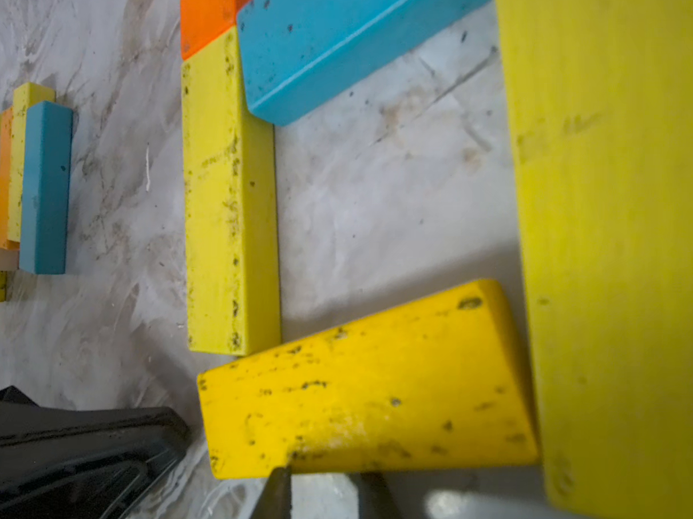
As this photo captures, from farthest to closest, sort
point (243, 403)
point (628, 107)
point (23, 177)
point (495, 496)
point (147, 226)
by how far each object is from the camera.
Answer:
1. point (23, 177)
2. point (147, 226)
3. point (243, 403)
4. point (495, 496)
5. point (628, 107)

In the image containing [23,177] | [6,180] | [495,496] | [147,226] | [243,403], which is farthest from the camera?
[6,180]

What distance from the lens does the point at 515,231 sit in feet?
0.26

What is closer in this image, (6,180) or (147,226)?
(147,226)

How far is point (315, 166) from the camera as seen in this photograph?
0.11 meters

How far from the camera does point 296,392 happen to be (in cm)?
9.2

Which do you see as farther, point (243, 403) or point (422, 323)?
point (243, 403)

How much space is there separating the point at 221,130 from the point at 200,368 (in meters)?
0.08

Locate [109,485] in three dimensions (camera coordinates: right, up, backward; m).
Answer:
(-0.087, -0.078, -0.135)

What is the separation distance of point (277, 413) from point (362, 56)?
0.08 m

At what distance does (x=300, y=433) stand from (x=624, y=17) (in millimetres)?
94

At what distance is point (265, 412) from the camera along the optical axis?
9.8cm

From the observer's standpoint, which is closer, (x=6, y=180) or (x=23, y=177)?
(x=23, y=177)

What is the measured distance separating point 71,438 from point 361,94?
0.14m

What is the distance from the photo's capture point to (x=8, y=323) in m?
0.28

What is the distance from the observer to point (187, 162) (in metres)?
0.12

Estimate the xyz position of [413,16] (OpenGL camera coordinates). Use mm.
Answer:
(14, 48, -83)

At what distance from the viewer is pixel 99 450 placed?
11.9 cm

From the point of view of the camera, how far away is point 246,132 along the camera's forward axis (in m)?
0.11

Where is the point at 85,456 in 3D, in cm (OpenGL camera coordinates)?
(-8.4, -5.9, -11.8)

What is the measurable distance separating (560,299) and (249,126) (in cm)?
8.9

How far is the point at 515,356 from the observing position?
0.07 m

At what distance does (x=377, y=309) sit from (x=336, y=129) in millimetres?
47
